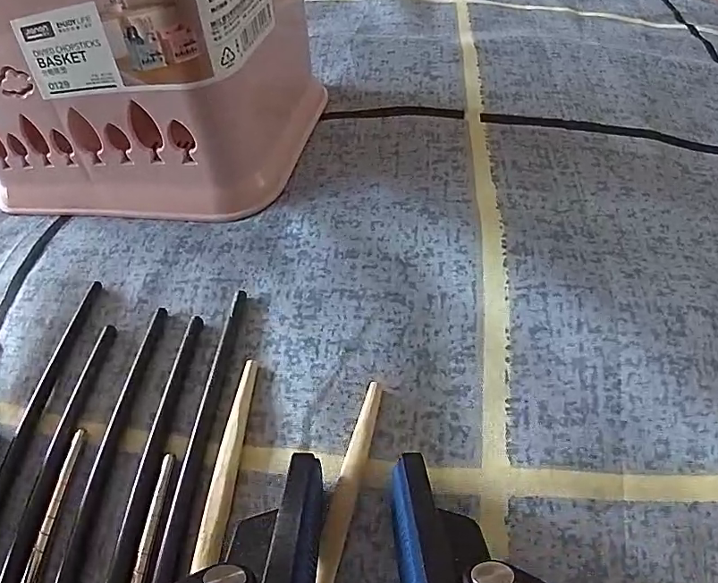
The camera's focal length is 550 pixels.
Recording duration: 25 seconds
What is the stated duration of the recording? The stated duration of the recording is 25 seconds.
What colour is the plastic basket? Pink
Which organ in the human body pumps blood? The heart
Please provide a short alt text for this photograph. A gripper is positioned near a row of chopsticks on patterned fabric, with a basket behind them.
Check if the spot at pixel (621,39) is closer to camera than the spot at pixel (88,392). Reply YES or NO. NO
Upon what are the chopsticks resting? A patterned fabric
